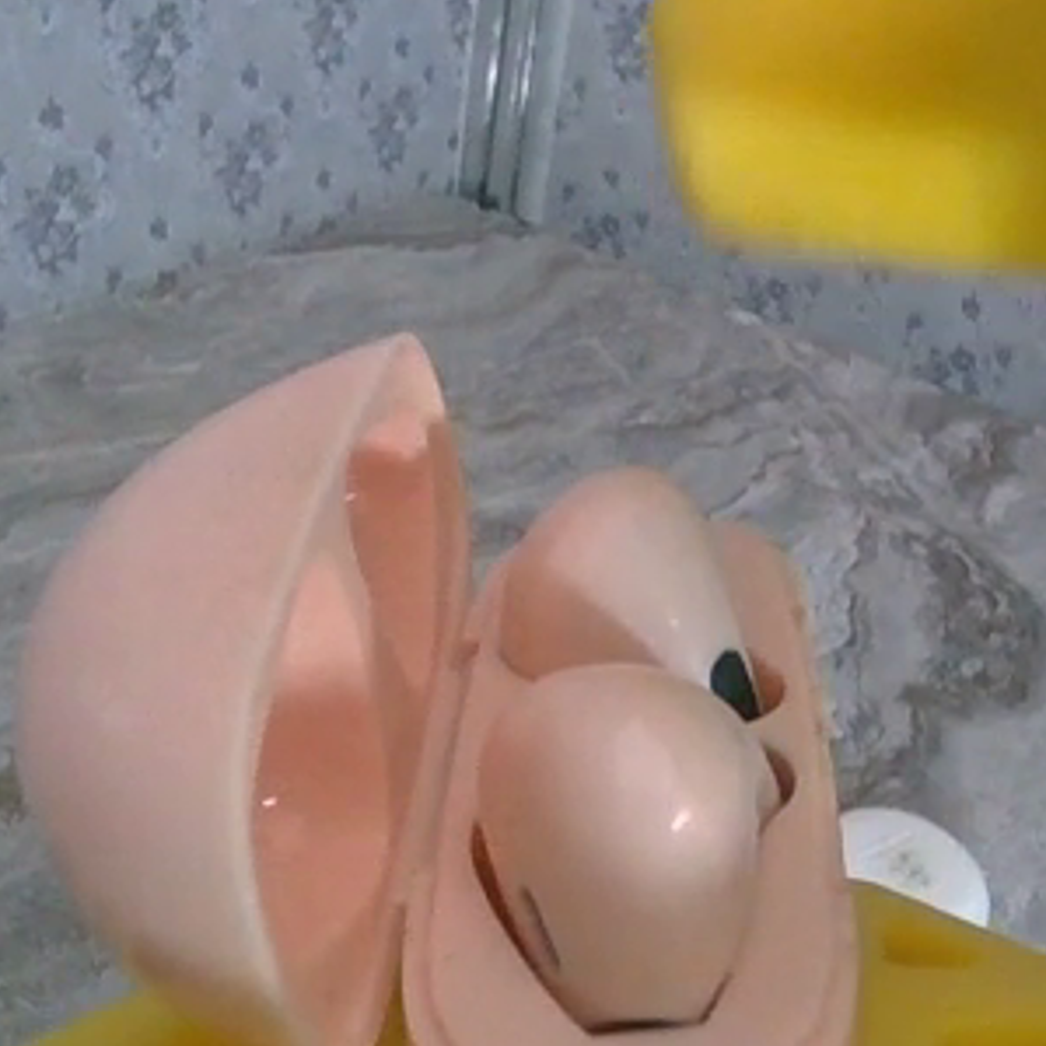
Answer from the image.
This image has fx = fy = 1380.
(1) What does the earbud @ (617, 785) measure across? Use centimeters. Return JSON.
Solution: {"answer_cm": 1.2}
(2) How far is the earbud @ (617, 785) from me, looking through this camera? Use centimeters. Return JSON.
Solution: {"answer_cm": 5.7}
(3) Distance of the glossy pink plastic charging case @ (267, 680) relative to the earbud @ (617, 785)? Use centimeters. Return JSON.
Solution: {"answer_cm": 1.5}
